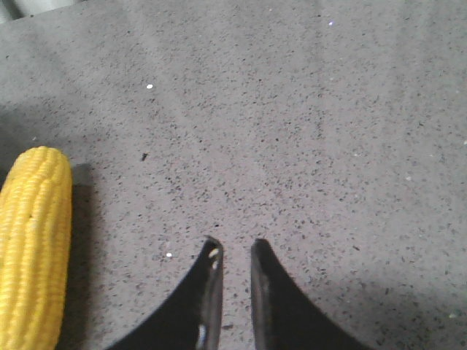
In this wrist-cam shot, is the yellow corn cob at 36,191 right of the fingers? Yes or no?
No

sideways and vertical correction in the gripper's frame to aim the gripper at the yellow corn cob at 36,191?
12.9 centimetres left, 2.6 centimetres down

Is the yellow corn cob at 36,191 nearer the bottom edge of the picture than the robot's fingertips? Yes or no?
No

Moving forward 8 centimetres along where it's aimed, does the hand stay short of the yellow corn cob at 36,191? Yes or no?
Yes

